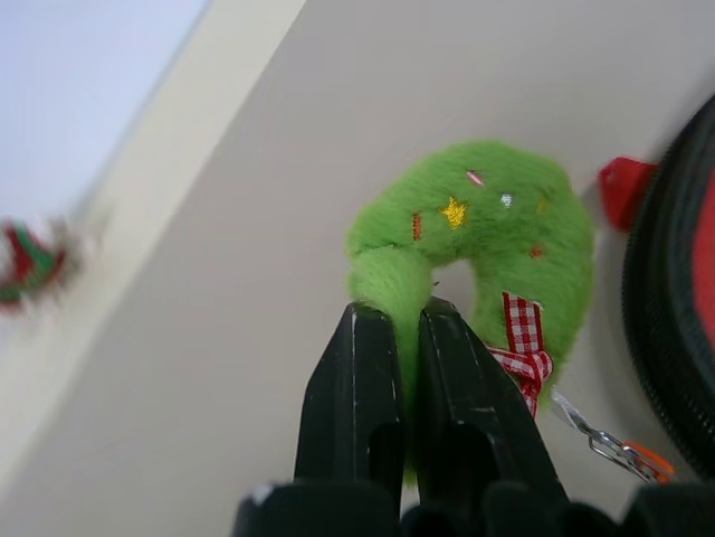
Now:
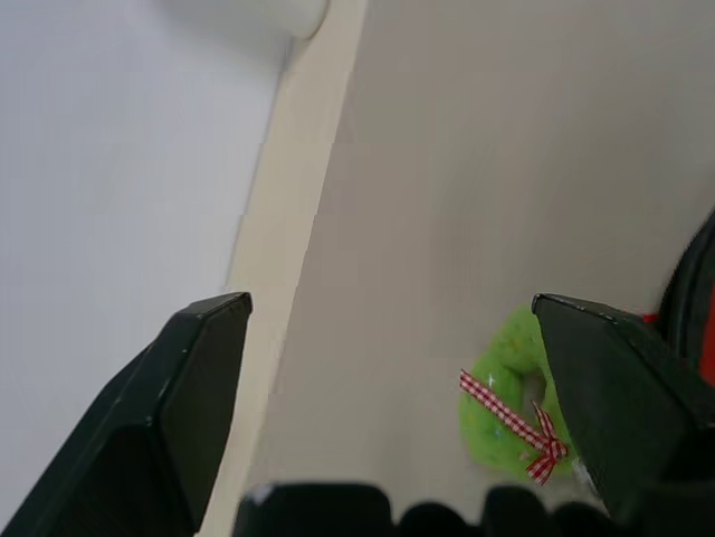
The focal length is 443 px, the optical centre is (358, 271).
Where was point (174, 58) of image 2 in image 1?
out of view
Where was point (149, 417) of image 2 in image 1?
on the gripper
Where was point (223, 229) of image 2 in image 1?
[146, 67]
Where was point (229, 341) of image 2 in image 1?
on the gripper
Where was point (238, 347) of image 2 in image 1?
on the gripper
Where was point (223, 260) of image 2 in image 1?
[136, 101]
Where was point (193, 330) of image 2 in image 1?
on the gripper
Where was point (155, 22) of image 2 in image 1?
out of view
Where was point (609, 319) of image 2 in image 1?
on the gripper
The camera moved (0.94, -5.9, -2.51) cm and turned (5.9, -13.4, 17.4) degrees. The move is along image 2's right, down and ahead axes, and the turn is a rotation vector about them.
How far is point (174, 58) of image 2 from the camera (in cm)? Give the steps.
In image 1: out of view, so can't triangulate
Depth by eye ~ 54.4 cm
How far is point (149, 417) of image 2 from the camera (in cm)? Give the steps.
In image 1: it moves with the camera, so can't triangulate
Depth by eye ~ 5.9 cm
